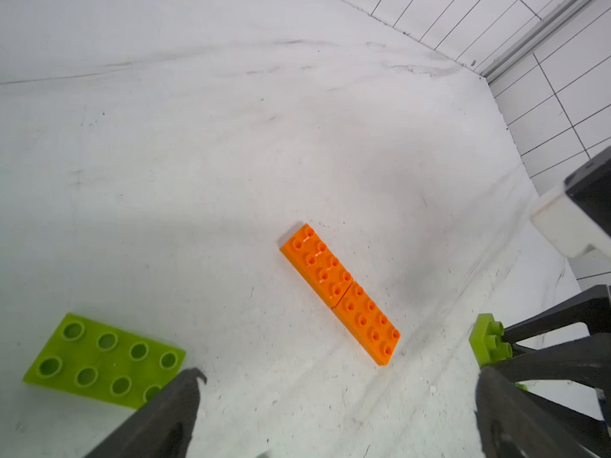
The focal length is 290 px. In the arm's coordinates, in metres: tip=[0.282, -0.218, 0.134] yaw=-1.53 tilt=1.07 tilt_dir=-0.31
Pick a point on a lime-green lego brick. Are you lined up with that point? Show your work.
Lime-green lego brick: pixel (84, 345)
Where the gripper would land if it went straight down: (221, 380)
Gap right in the image: about -0.074 m
Gap up in the image: about 0.014 m
Image right, in the arm's axes = (cos(yaw), sin(yaw)) = (cos(-1.53), sin(-1.53)) = (0.041, -0.999)
Image up, in the arm's axes = (-sin(yaw), cos(yaw)) = (0.999, 0.041)
Move = gap right * image right + gap up * image up = -0.074 * (0.041, -0.999) + 0.014 * (0.999, 0.041) = (0.011, 0.074) m
Goal = tip + move = (0.282, -0.218) + (0.011, 0.074) = (0.293, -0.144) m
Length of the move = sqrt(0.011^2 + 0.074^2) = 0.075 m
Lined up (within 0.02 m)? 0.075 >= 0.02, so no
